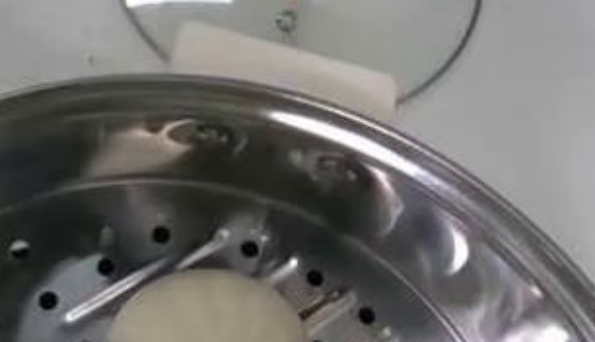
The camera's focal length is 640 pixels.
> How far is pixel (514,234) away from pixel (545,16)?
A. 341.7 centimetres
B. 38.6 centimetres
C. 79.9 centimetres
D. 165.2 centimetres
B
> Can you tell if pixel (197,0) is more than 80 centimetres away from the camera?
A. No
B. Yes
A
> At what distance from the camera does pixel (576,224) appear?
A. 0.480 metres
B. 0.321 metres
A
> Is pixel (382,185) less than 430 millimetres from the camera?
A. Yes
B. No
A
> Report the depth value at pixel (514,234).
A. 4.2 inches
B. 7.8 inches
B
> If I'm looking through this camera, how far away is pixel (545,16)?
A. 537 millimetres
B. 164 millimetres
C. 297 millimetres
A
